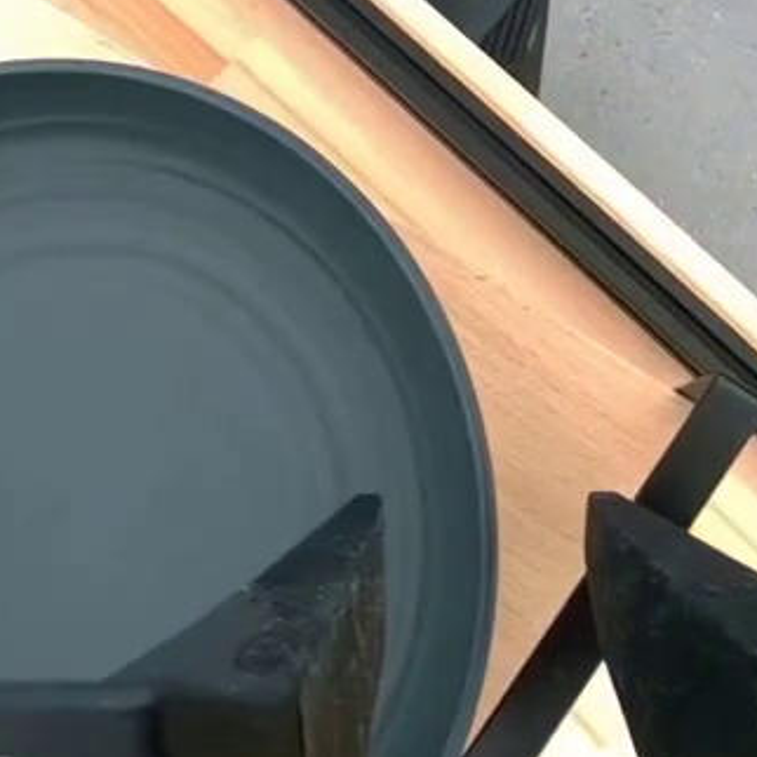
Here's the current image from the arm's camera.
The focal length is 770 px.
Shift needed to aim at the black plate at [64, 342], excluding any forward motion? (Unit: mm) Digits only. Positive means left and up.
95, 3
